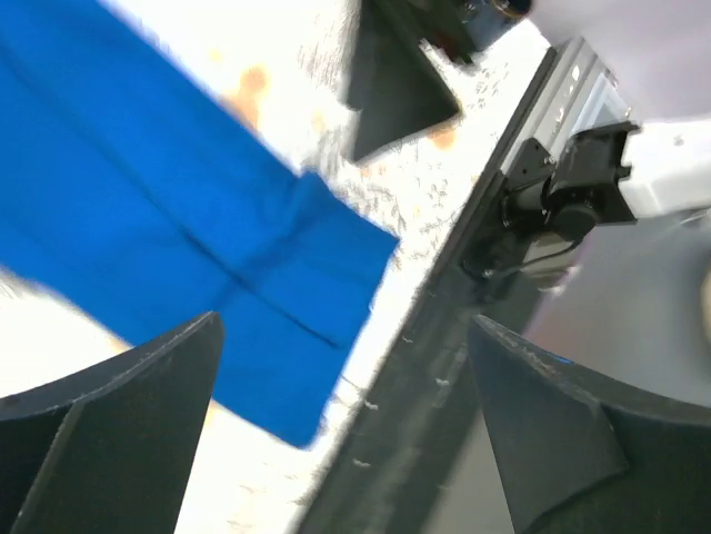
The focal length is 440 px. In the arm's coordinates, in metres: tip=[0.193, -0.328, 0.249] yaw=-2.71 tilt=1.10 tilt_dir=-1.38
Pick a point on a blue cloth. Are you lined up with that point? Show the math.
Blue cloth: at (144, 206)
Where the gripper would land if lowered vertically: (224, 336)
Gap right in the image ≈ -0.066 m
Gap up in the image ≈ 0.098 m
Image right, in the arm's axes = (cos(yaw), sin(yaw)) = (cos(-2.71), sin(-2.71)) = (-0.908, -0.418)
Image up, in the arm's axes = (-sin(yaw), cos(yaw)) = (0.418, -0.908)
Move = gap right × image right + gap up × image up = -0.066 × (-0.908, -0.418) + 0.098 × (0.418, -0.908) = (0.101, -0.061) m
Goal = tip + move = (0.193, -0.328) + (0.101, -0.061) = (0.294, -0.389) m
Distance to move = √(0.101² + (-0.061)²) = 0.118 m
Lined up (within 0.02 m)? 0.118 ≥ 0.02, so no
